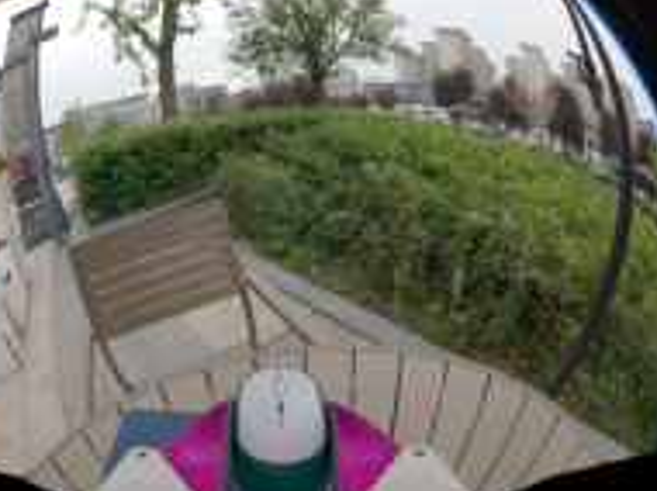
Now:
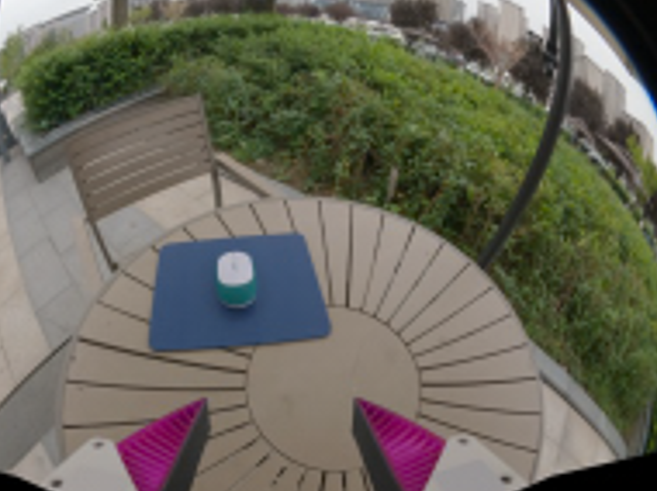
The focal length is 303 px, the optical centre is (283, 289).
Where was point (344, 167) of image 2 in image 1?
[403, 274]
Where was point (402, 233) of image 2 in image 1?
[474, 388]
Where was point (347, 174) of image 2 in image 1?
[407, 281]
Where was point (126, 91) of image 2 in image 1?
[178, 190]
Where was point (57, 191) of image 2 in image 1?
hidden
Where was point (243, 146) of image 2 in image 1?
[296, 254]
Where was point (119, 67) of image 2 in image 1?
[168, 162]
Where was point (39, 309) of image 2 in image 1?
[68, 407]
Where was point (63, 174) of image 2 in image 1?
hidden
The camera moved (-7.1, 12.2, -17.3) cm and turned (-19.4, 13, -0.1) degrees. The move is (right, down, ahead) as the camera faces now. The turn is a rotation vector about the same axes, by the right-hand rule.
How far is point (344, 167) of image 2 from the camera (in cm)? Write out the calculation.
In image 1: (403, 274)
Lens distortion: too large to triangulate
Estimated depth ≈ 168.3 cm
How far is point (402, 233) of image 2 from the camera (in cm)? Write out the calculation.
In image 1: (474, 388)
Lens distortion: too large to triangulate
Estimated depth ≈ 57.5 cm
